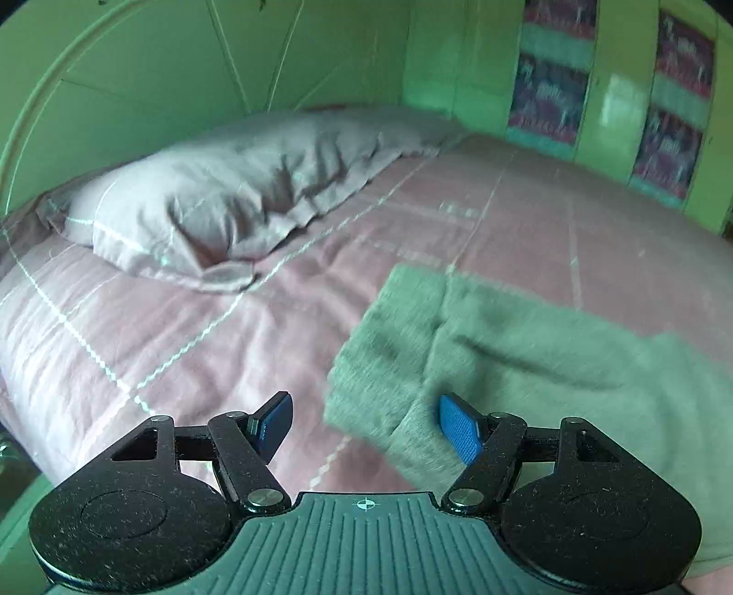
Relative to the camera, point (x=471, y=357) sits at a depth of twenty centimetres.
Point (x=264, y=138) has a depth from the camera of fifty-four centimetres.
The camera is separated from point (x=572, y=136) by one hundred forty-two centimetres.
The range from the camera to point (x=302, y=270) is thirty-three centimetres.
Looking at point (x=139, y=195) and point (x=529, y=263), the one further back is point (x=529, y=263).
